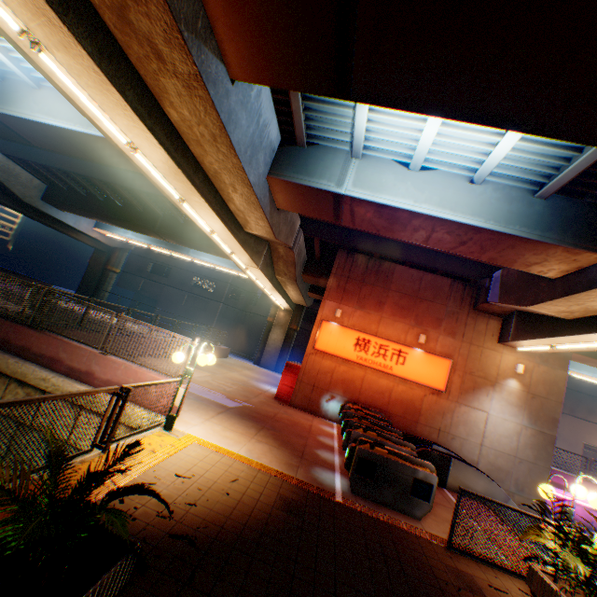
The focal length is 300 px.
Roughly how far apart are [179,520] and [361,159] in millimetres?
9667

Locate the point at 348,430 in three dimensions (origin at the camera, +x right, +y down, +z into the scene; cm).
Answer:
(157, 414, 937)

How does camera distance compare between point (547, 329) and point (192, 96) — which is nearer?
point (192, 96)

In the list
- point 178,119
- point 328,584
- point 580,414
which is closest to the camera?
point 328,584

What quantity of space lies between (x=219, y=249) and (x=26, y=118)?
38.3 feet

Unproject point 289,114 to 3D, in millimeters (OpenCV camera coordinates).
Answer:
(-262, -5449, 8828)

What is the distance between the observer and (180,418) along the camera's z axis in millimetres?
8352

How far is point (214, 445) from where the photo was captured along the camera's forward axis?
23.8ft

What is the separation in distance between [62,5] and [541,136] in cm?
776

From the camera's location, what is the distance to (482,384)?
14.5 meters

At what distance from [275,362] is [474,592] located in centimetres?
2472

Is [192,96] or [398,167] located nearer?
[192,96]

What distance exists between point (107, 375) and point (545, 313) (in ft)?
48.7

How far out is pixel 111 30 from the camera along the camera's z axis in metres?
4.92

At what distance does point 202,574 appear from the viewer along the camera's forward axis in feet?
11.6

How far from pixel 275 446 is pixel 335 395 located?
7.05m

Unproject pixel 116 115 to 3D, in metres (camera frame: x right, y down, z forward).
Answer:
(-3.76, -3.78, 6.15)

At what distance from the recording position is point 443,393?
48.1 ft

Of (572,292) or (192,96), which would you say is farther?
(572,292)

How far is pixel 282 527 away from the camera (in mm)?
4949

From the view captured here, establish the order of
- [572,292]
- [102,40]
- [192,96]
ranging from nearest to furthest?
[102,40], [192,96], [572,292]

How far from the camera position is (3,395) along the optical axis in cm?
838

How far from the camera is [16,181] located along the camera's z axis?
71.9 feet
